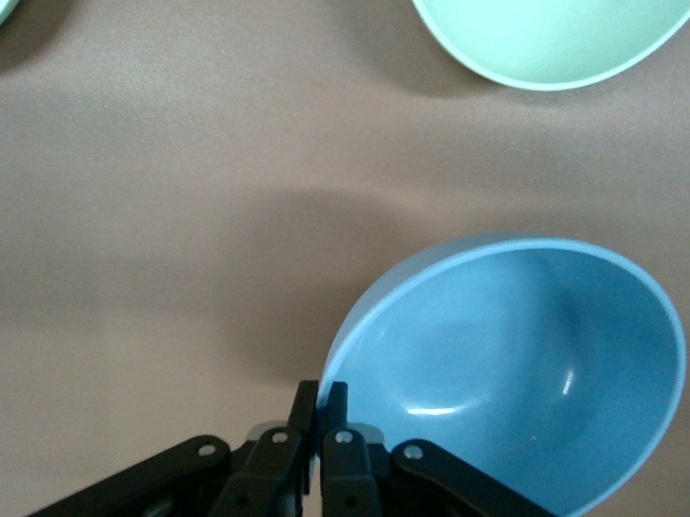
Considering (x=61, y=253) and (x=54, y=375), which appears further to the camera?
(x=54, y=375)

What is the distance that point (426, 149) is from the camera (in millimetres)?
239

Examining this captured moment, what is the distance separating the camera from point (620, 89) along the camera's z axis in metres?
0.23

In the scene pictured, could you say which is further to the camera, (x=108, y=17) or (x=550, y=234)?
(x=550, y=234)

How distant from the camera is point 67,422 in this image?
0.30 meters

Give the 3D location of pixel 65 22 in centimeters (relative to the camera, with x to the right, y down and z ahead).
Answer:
(-14.9, -12.7, 21.8)

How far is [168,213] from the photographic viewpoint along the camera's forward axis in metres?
0.25

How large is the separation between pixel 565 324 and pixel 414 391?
7.5cm

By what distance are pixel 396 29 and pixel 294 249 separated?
13.5cm

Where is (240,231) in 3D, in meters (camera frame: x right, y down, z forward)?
(-0.065, -0.020, 0.255)

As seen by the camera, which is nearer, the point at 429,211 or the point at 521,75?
the point at 521,75

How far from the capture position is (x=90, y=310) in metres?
0.27

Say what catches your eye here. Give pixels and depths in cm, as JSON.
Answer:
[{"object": "blue bowl", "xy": [518, 366], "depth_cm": 19.6}]

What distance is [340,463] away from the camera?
4.07 inches

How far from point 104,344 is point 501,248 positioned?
10.60 inches

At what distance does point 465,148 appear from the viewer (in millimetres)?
239

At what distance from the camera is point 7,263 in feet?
0.86
